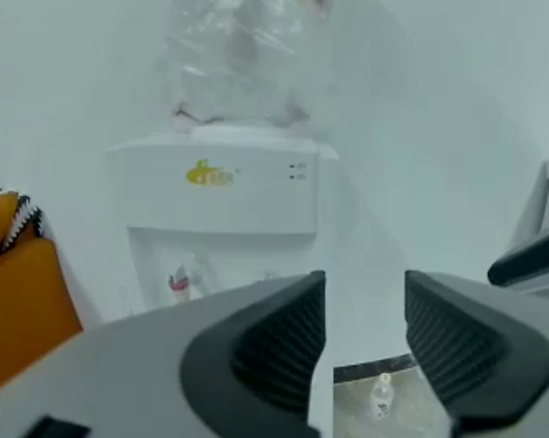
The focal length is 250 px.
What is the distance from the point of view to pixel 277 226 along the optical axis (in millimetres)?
310

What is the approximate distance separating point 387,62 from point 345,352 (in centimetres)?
87.1

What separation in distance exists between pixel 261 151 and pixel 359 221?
41.5 centimetres

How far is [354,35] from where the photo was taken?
0.454 meters

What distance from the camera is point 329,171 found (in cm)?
28.5

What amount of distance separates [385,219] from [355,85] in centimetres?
35.4

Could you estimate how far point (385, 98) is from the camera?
1.647ft

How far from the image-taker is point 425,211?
0.600 metres

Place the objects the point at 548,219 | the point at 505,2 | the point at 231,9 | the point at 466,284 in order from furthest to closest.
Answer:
the point at 548,219 → the point at 505,2 → the point at 231,9 → the point at 466,284

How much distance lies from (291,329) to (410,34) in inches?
26.27

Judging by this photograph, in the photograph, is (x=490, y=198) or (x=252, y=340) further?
(x=490, y=198)

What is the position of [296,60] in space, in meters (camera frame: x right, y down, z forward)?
(0.019, -0.225, 0.318)

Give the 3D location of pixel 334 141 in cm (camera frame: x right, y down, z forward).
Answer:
(13.2, -17.6, 55.0)

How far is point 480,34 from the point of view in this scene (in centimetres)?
40.0

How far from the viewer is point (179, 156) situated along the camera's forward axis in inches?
11.48

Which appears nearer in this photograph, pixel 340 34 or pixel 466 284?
pixel 466 284

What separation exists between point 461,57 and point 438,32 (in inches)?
3.89

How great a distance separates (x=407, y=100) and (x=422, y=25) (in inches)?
8.31

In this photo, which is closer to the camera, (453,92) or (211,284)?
(211,284)

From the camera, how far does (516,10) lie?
0.343 meters

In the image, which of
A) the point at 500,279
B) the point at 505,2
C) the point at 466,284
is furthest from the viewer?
the point at 505,2

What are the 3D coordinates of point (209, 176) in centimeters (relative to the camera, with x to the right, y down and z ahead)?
(-7.4, -4.6, 29.5)

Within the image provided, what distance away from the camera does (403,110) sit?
50.7 centimetres
